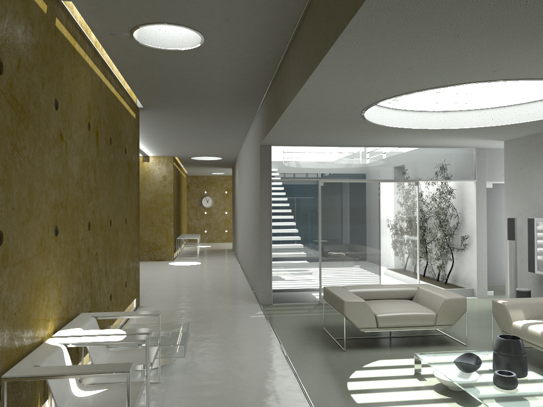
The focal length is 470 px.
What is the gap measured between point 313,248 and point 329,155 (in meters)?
1.63

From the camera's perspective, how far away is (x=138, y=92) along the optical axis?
6757 mm

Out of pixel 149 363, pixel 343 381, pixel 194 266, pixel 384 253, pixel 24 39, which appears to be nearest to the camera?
pixel 24 39

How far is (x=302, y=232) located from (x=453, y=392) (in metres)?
4.24

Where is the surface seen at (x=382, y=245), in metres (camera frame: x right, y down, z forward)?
(1.93, 0.73, 8.18)

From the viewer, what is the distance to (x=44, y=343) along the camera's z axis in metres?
3.34

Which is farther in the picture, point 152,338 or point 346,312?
point 346,312

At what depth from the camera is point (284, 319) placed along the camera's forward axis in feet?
22.6

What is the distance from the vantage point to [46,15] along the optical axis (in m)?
3.52

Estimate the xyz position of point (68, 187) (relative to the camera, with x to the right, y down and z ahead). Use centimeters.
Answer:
(-174, -13, 404)

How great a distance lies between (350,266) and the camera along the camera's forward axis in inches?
319

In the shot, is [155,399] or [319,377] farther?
[319,377]

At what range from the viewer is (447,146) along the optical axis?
821 cm

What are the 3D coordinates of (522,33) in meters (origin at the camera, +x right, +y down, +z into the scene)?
(1.56, -1.06, 2.93)

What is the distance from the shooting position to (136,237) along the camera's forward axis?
25.0 ft

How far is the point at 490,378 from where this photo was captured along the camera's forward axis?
12.7 feet

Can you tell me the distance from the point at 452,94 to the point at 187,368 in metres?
4.31

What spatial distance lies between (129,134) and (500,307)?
5.45m

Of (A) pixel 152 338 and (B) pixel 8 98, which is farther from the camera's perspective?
(A) pixel 152 338

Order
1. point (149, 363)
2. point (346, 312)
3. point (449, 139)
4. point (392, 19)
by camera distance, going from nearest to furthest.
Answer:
point (392, 19), point (149, 363), point (346, 312), point (449, 139)

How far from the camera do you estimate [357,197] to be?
8138 millimetres

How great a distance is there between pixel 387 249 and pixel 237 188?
7.57 m

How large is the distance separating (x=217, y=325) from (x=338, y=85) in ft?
12.8
